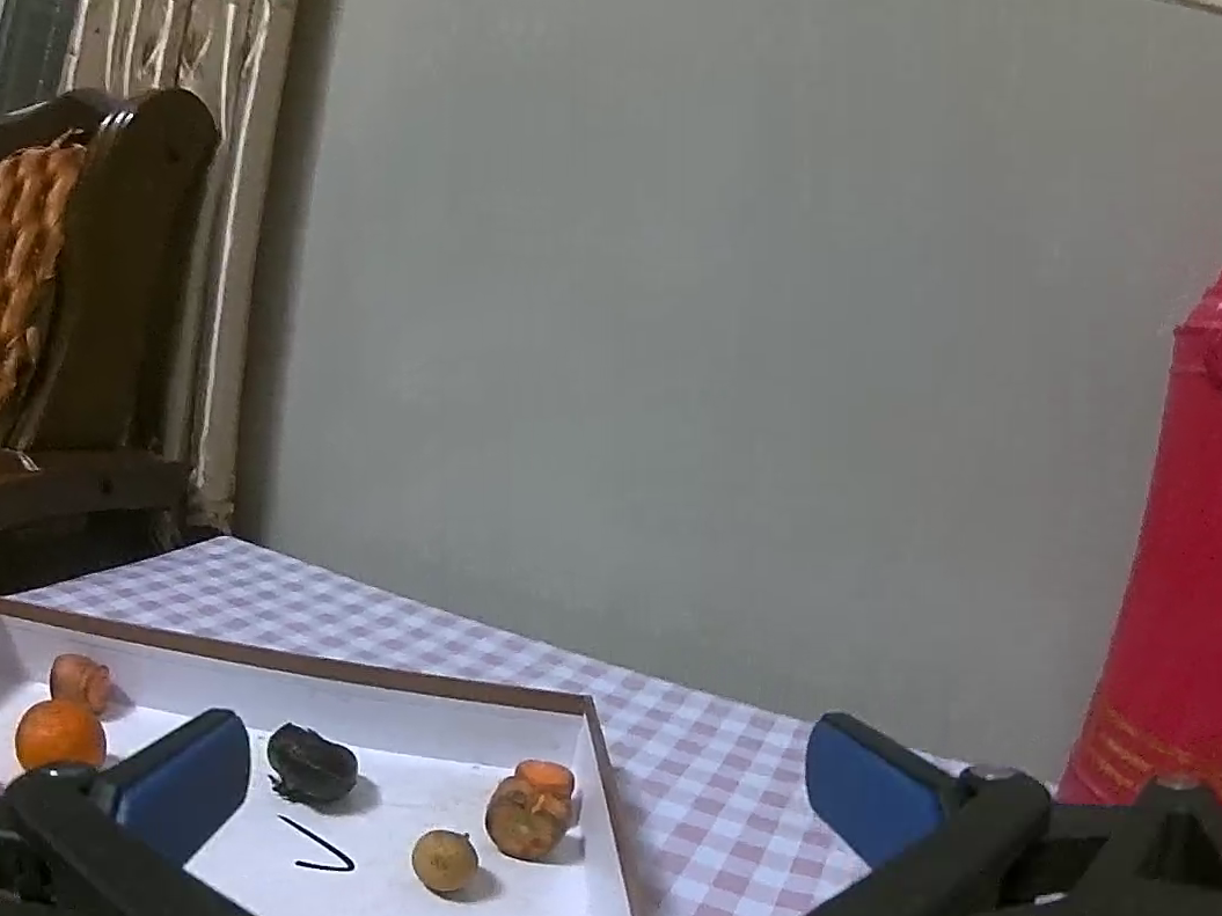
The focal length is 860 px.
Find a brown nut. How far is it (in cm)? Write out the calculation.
Location: (528, 819)
Opposite edges: (487, 805), (562, 837)
Size in the image = sqrt((562 - 487)^2 + (837 - 805)^2) = 82 px
True size ≈ 3.4 cm
Distance = focal length * true size / size in the image = 860 * 3.4 / 82 = 35.7 cm
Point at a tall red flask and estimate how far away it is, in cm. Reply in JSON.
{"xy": [1217, 594], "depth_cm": 31.4}
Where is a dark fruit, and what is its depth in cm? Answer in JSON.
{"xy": [316, 771], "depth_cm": 34.8}
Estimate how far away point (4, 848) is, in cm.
7.2
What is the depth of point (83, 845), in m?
0.069
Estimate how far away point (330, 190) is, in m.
0.706
